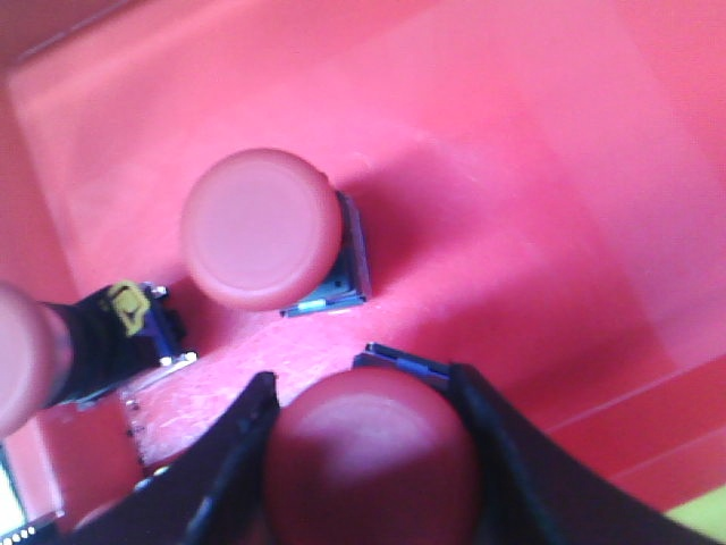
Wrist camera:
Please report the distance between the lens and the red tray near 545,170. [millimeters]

197 mm

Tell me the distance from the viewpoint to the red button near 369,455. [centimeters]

8.4 cm

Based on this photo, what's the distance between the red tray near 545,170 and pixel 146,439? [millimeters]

171 mm

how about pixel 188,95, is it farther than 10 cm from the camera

yep

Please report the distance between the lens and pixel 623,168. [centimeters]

19.3 cm

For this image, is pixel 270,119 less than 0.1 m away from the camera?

nope

